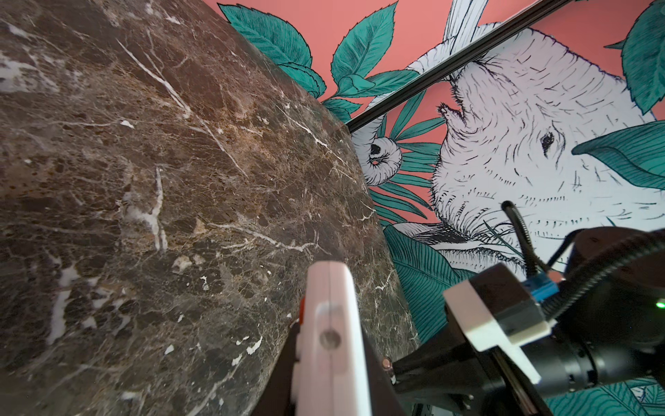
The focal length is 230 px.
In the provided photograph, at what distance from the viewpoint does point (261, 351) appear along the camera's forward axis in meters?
0.23

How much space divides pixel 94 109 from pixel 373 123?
785 millimetres

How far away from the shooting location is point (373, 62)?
64.6 centimetres

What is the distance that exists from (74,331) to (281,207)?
0.752 feet

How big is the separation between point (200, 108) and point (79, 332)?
0.23m

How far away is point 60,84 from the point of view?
0.17 metres

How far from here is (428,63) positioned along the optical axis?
2.349ft

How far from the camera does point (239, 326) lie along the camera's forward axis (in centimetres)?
22.3

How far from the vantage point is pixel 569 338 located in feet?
0.62

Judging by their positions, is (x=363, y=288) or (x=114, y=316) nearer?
(x=114, y=316)

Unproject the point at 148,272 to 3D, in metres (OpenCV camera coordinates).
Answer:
(-0.134, 0.051, 0.177)

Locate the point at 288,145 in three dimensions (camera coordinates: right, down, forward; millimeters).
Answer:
(-67, -94, 423)

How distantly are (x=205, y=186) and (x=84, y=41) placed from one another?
144mm

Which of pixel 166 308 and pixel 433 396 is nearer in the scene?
pixel 166 308

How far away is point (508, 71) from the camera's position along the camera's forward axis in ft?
2.17

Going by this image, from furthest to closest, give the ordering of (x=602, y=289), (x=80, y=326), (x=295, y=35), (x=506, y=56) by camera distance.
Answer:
(x=506, y=56) > (x=295, y=35) > (x=602, y=289) > (x=80, y=326)

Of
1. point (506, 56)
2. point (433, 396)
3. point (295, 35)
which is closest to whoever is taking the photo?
point (433, 396)

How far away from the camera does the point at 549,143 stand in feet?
1.98

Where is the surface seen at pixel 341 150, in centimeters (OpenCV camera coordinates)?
(4.6, -13.5, 67.3)

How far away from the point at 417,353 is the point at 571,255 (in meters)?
0.14

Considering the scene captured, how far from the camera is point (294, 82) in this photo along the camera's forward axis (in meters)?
0.55

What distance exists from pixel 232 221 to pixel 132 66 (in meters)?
0.17

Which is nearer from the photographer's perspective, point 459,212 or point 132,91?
point 132,91
